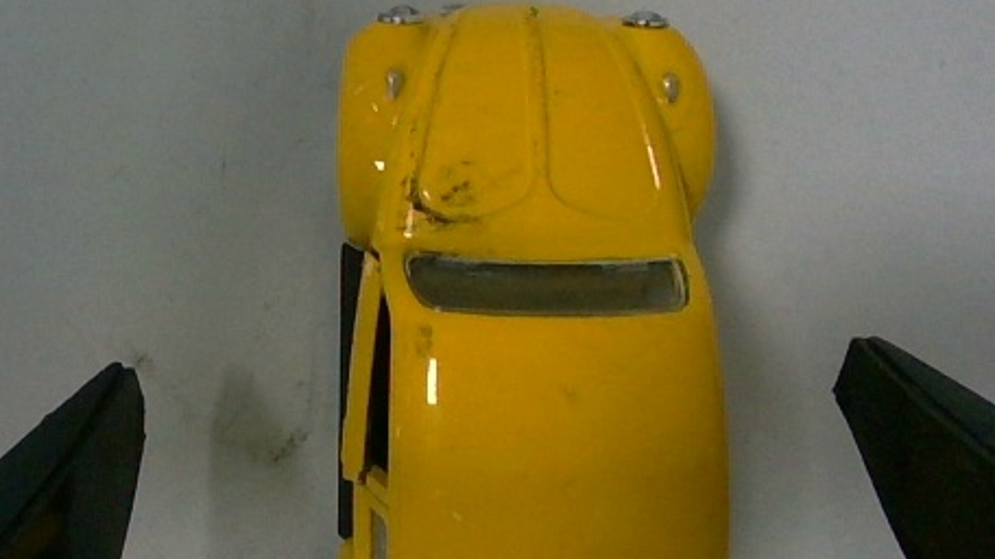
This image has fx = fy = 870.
Figure out the distance from the fingertips to the yellow beetle toy. Reply in plain English. -> The gap is 0.6 inches.
